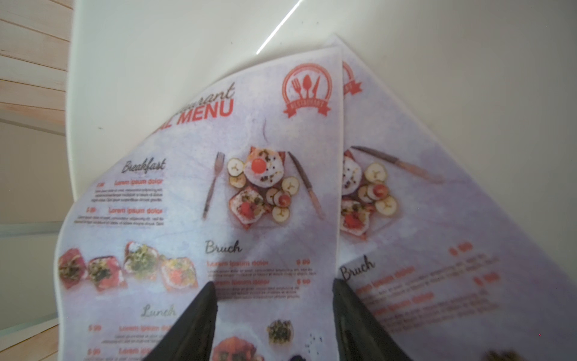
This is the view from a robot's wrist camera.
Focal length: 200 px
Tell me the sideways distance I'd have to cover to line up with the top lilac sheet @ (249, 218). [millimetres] I'd say 18 mm left.
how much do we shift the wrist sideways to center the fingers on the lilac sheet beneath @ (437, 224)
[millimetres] About 53 mm right, I think.
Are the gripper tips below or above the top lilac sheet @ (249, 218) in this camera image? The gripper tips appear below the top lilac sheet @ (249, 218) in the camera image.
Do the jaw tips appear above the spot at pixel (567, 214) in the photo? No.
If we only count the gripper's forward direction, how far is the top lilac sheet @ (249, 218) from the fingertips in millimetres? Still 13 mm.
